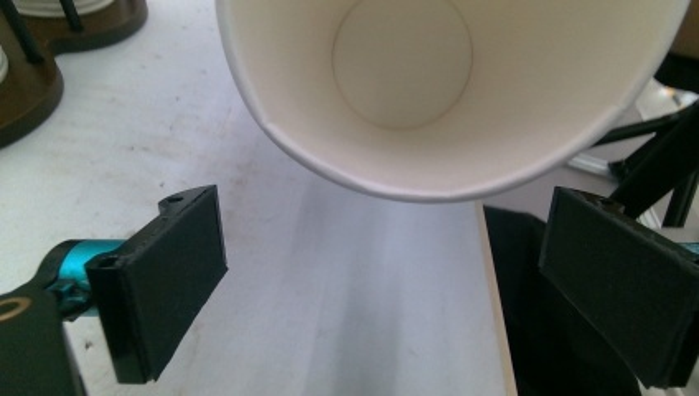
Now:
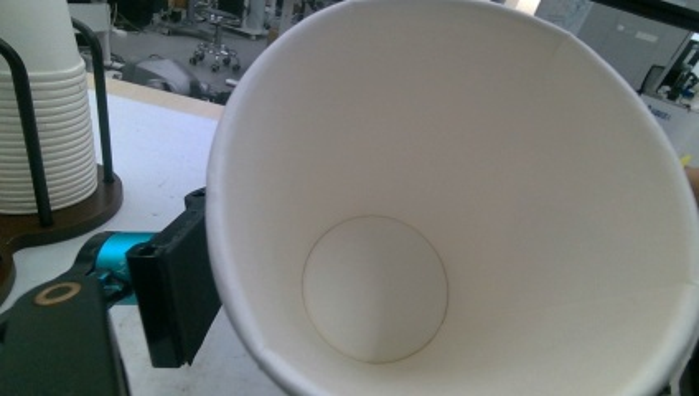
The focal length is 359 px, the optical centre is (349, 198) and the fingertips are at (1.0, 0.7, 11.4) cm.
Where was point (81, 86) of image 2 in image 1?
out of view
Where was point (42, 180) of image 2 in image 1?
out of view
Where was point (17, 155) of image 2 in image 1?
out of view
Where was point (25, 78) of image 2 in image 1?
out of view
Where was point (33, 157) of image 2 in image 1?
out of view
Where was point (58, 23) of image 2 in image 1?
out of view
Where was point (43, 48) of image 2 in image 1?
out of view
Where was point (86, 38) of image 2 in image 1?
out of view
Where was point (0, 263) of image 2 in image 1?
[45, 63]
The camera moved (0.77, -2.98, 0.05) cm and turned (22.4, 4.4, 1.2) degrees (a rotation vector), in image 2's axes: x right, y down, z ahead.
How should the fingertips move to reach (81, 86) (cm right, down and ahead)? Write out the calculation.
Match in image 1: out of view, so can't triangulate
Depth by eye: about 23.9 cm
Right of the camera: about -18.1 cm
Down from the camera: about -7.5 cm
Offset = (right, down, depth) - fingertips = (-18.1, -7.5, 23.9) - (1.0, 0.7, 11.4) = (-19.1, -8.2, 12.5) cm
Between the fingers? no
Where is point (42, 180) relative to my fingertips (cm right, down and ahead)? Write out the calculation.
Match in image 1: out of view, so can't triangulate
Depth by eye: about 22.1 cm
Right of the camera: about -19.2 cm
Down from the camera: about -1.1 cm
Offset = (right, down, depth) - fingertips = (-19.2, -1.1, 22.1) - (1.0, 0.7, 11.4) = (-20.2, -1.8, 10.7) cm
Between the fingers? no
